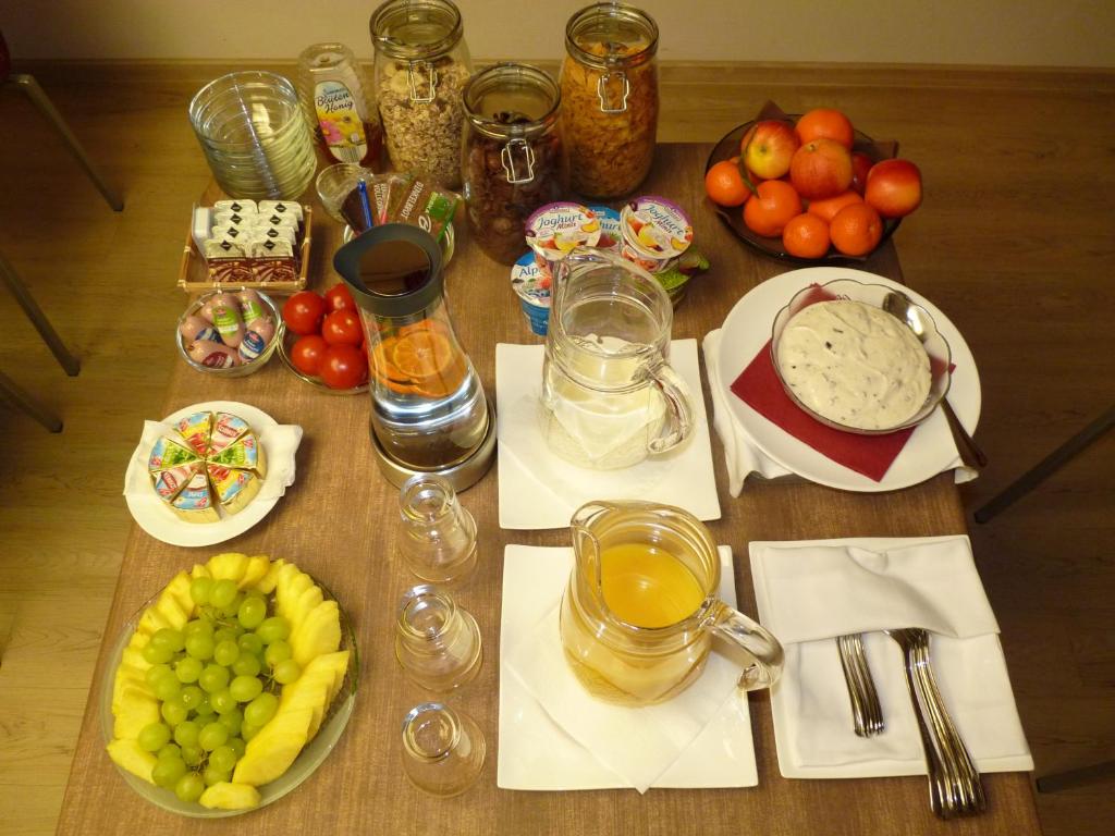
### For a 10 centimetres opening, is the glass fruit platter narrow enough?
no

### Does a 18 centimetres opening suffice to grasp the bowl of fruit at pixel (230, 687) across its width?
no

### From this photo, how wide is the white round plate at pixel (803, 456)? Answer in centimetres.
27.0

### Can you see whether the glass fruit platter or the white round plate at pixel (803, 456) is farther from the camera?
white round plate

